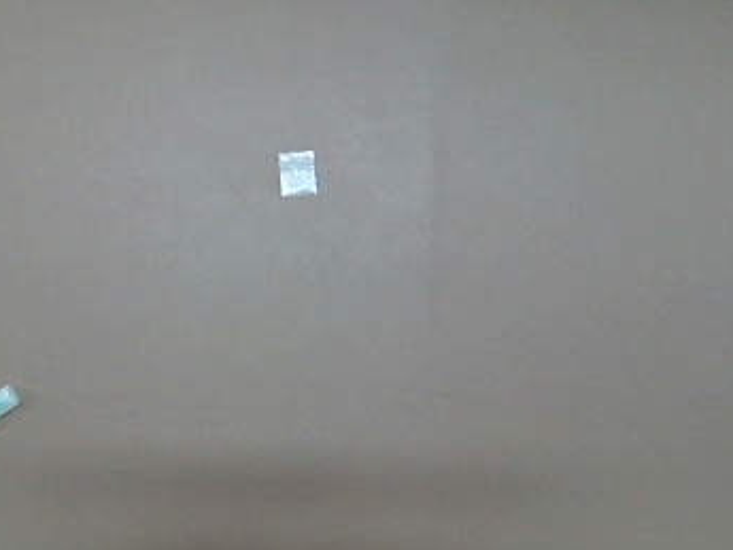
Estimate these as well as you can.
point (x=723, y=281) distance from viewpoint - 22.6 inches
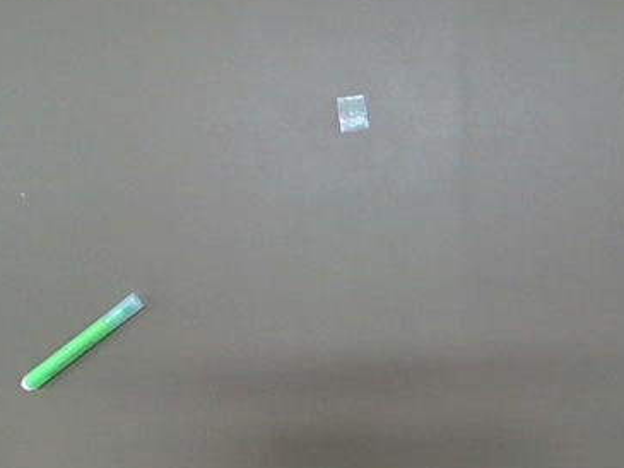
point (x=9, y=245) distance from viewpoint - 23.4 inches
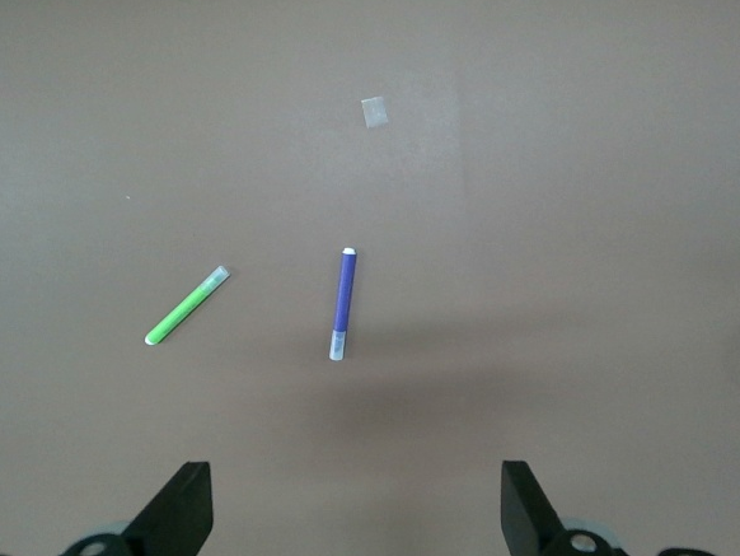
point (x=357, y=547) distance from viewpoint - 24.3 inches
